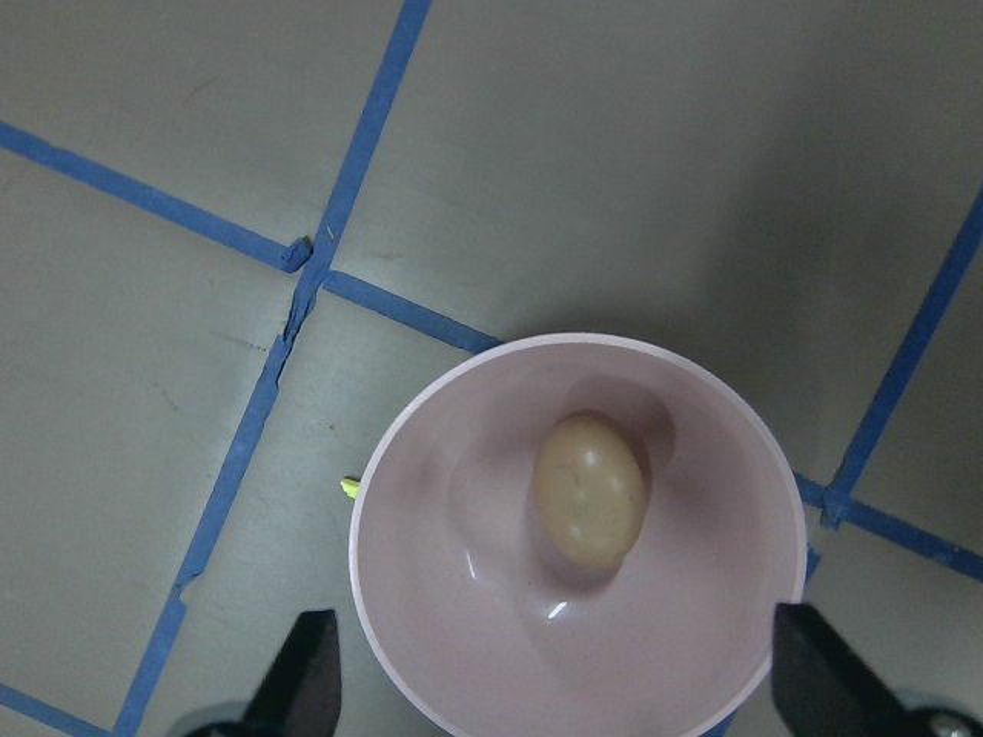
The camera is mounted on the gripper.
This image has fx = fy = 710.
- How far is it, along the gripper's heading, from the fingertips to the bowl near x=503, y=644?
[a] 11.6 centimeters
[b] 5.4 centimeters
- a
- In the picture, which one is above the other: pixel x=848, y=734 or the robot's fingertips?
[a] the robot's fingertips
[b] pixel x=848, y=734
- a
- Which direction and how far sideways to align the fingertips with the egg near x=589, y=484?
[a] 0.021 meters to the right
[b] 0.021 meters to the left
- a
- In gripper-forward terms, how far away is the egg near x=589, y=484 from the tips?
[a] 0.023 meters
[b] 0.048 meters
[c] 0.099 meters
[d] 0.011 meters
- c
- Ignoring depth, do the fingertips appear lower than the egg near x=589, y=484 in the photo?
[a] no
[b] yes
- b
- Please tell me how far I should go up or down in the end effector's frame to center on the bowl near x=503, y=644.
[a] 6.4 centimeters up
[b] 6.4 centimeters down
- b
